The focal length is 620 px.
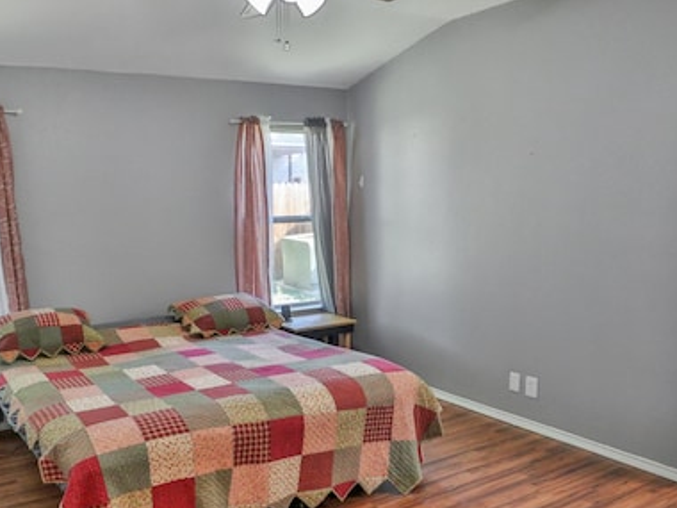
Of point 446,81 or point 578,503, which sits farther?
point 446,81

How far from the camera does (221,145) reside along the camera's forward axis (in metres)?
4.66

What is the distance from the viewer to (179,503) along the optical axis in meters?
2.44

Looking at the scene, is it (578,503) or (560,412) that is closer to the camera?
(578,503)

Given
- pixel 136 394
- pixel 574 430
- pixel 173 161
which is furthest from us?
pixel 173 161

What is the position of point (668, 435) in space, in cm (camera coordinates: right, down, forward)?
(167, 94, 336)

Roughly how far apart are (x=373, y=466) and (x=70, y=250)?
247 centimetres

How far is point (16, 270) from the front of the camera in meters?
3.72

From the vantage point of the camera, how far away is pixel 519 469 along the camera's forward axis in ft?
11.2

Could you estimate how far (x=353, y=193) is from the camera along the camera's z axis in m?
5.32

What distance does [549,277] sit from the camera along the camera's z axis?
152 inches

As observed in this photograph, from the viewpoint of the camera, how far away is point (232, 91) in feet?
15.4

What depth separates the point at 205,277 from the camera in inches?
182

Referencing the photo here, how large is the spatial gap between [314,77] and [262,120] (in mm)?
554

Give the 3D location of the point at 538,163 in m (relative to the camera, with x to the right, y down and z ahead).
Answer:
(1.16, -0.53, 3.89)

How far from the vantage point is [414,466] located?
10.1 feet

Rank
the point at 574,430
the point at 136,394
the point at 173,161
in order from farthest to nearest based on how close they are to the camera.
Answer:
the point at 173,161
the point at 574,430
the point at 136,394

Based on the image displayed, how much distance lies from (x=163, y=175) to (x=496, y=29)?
7.84ft

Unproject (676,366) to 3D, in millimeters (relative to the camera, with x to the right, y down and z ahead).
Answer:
(1675, 573, 3327)

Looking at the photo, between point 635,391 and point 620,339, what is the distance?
11.0 inches

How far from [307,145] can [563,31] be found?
2.04m

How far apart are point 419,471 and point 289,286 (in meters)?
2.43
